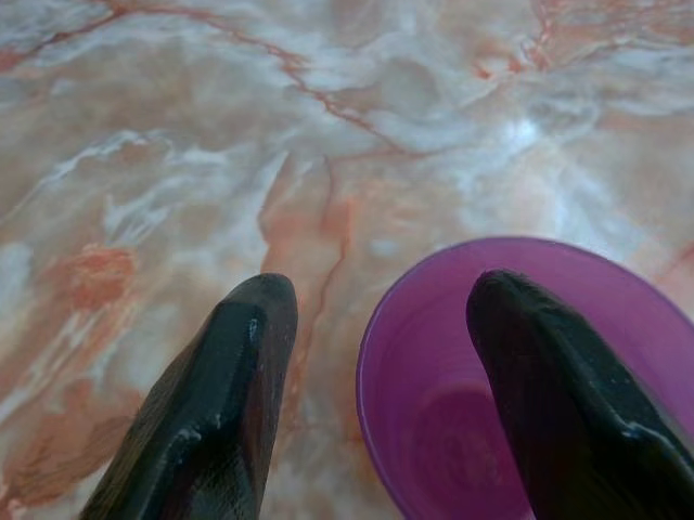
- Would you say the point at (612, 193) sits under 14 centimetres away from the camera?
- Nope.
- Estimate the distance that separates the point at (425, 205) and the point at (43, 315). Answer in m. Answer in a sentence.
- A string stretched from the point at (425, 205) to the point at (43, 315) would measure 0.195 metres.
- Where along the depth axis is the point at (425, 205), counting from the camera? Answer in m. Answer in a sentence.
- Looking through the camera, the point at (425, 205) is about 0.230 metres away.
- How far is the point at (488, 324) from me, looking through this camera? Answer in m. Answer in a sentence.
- The z-distance from the camera to the point at (488, 324) is 0.095 metres.
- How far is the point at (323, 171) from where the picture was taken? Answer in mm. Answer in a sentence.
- The camera sees the point at (323, 171) at a depth of 251 millimetres.
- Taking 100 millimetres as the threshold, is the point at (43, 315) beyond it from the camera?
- Yep.
